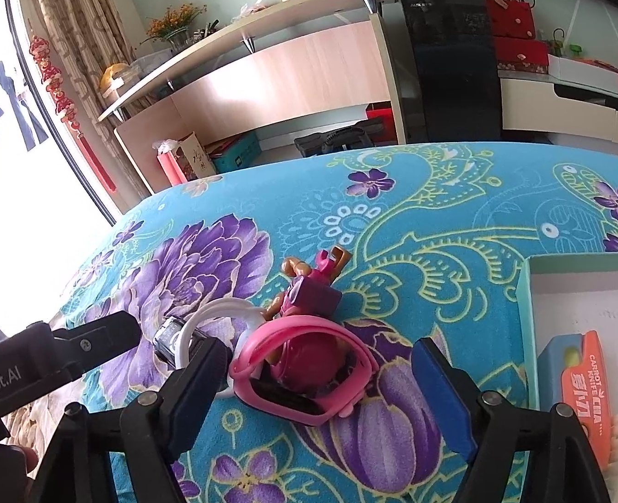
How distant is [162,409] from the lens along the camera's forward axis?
0.206ft

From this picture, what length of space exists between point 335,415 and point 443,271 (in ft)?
0.35

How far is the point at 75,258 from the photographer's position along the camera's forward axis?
132.9cm

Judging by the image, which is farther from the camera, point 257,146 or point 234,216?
point 257,146

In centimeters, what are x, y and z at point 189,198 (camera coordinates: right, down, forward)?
(-16.9, -7.6, 37.0)

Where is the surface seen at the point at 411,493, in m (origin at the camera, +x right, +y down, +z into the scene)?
(0.044, 0.104, 0.082)

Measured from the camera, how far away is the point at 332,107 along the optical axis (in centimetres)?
122.6

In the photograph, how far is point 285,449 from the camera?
0.12 metres

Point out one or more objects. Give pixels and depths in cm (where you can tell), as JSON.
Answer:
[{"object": "white watch band", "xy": [226, 313]}, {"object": "orange knife pack", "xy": [584, 387]}, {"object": "pink wristwatch", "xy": [304, 377], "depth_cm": 12.2}]

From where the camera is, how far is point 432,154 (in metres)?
0.25

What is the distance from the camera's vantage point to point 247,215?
0.28 m

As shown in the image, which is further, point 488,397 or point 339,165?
point 339,165

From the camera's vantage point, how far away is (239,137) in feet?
5.02

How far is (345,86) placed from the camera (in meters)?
1.13

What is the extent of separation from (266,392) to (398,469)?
7.0 cm

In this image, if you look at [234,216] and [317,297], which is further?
[234,216]

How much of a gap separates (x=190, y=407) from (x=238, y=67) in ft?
4.90

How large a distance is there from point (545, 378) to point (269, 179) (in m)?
0.32
